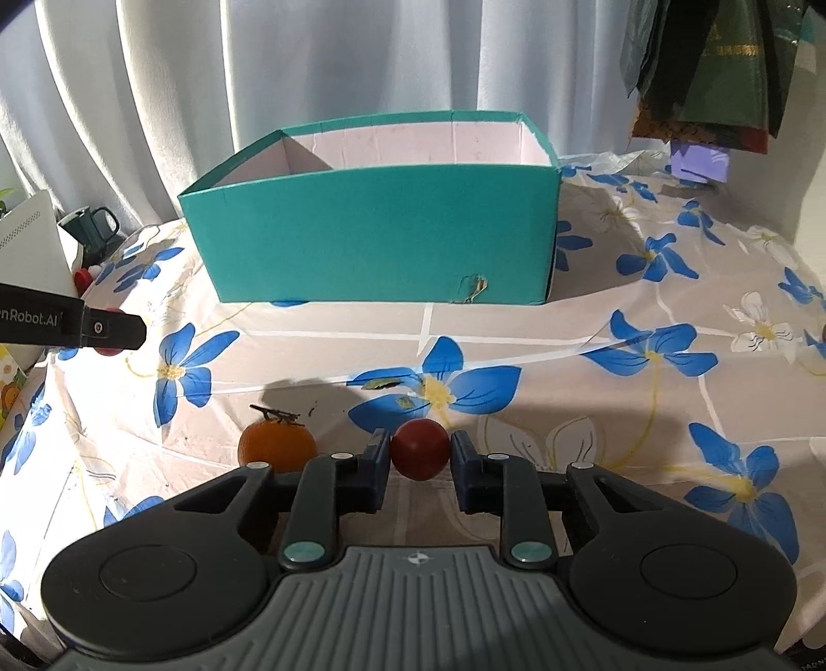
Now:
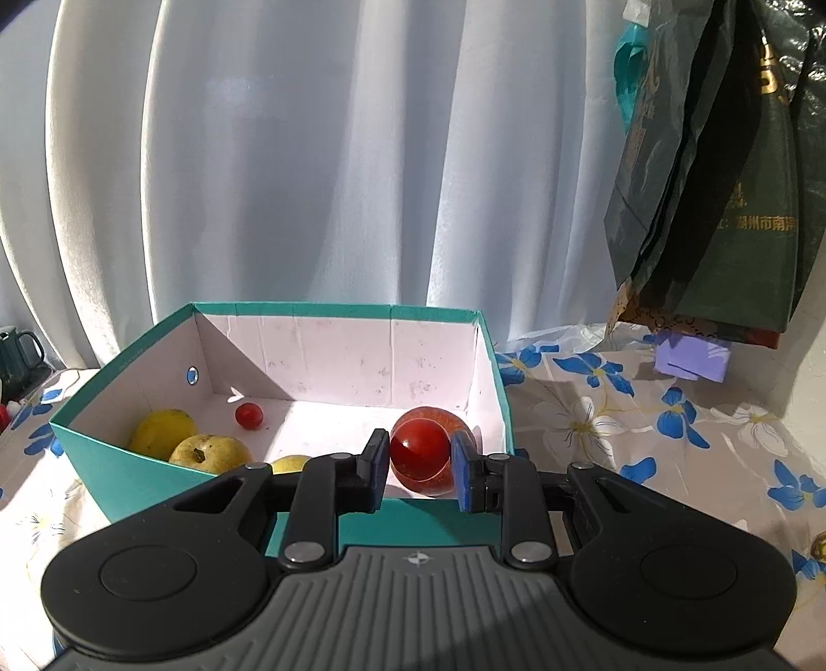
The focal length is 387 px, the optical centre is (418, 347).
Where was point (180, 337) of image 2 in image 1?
[268, 157]
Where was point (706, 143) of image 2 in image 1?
out of view
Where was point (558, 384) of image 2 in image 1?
[592, 189]
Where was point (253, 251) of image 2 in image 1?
[326, 92]
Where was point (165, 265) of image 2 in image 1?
[248, 110]
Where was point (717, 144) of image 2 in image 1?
out of view
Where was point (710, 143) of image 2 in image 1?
out of view
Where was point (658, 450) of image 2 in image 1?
[679, 233]
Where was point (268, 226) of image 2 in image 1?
[338, 72]
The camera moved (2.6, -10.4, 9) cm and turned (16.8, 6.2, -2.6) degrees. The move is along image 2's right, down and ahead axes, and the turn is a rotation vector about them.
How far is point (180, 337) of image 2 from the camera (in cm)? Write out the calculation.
In image 1: (268, 157)
Lens distortion: too large to triangulate
Depth ≈ 32.2 cm
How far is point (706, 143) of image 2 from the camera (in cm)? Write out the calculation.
In image 1: out of view, so can't triangulate
Depth ≈ 19.4 cm
